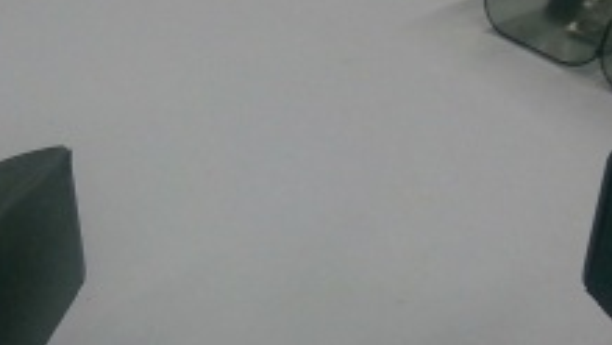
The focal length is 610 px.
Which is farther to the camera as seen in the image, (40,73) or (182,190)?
(40,73)

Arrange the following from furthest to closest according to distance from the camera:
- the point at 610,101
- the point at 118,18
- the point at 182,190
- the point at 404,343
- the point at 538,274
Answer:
the point at 118,18 > the point at 610,101 > the point at 182,190 > the point at 538,274 > the point at 404,343

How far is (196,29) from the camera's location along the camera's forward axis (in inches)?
11.07

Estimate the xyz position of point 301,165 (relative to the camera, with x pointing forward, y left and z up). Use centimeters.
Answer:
(20.4, 0.2, 0.2)

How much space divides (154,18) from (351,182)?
0.147 meters

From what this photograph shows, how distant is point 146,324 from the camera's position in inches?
5.91

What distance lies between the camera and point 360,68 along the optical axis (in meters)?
0.257

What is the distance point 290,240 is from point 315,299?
0.023 metres

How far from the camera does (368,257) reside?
17.2 centimetres

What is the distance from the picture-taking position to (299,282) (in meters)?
0.163

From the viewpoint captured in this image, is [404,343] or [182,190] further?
[182,190]

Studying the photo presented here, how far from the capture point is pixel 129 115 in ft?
0.734

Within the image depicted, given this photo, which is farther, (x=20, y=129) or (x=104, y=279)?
(x=20, y=129)

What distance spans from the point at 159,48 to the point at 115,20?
38 mm

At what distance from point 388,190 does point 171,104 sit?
3.59 inches

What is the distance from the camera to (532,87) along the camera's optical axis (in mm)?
249

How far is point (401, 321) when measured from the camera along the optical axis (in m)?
0.155

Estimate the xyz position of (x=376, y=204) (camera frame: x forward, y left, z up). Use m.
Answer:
(0.190, -0.022, -0.010)

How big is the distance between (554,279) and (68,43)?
21.7 centimetres

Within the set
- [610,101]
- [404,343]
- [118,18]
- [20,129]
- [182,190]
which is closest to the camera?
[404,343]

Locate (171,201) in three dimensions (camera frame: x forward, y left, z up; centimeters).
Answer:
(18.7, 4.2, -0.9)

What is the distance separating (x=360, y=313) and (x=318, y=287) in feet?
0.044

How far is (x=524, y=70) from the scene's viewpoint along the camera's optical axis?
10.22 inches
